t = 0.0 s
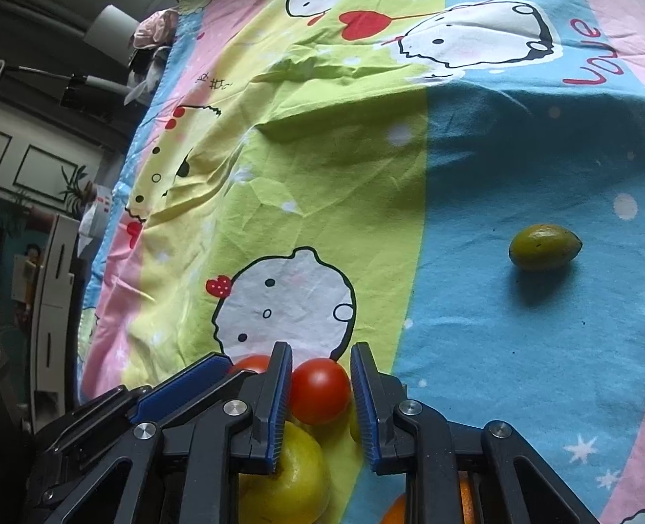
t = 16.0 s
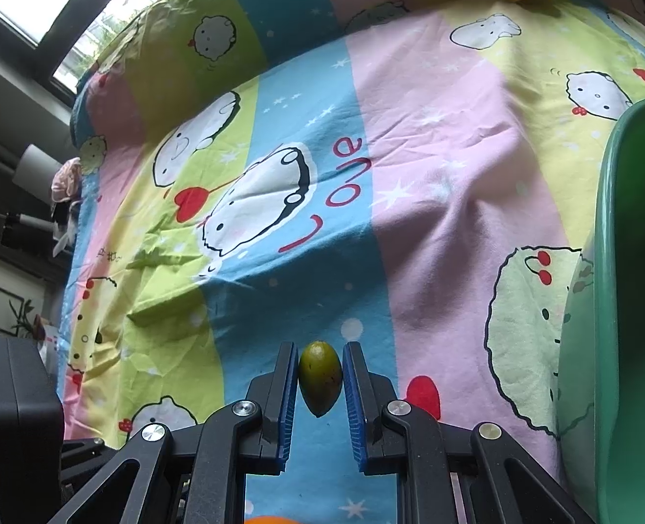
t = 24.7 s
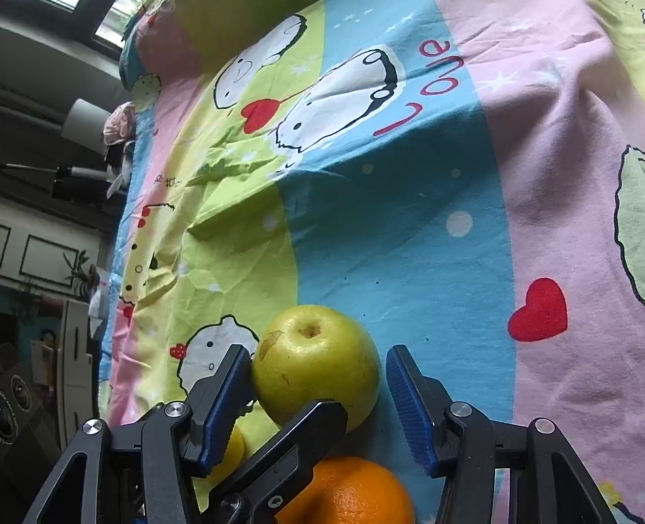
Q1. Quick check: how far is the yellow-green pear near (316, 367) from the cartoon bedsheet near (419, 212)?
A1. ~8.4cm

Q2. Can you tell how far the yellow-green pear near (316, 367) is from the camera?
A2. ~10.0cm

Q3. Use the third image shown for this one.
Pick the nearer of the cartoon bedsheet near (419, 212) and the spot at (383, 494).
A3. the spot at (383, 494)

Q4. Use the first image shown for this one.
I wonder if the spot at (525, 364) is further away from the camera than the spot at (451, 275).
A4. no

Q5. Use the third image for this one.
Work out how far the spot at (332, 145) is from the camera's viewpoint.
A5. ~15.4cm

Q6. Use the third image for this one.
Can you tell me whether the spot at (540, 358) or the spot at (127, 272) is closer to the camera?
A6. the spot at (540, 358)

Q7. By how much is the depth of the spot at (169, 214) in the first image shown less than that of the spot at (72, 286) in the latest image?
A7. 143.6cm

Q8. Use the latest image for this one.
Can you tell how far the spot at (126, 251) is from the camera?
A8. ~37.3cm

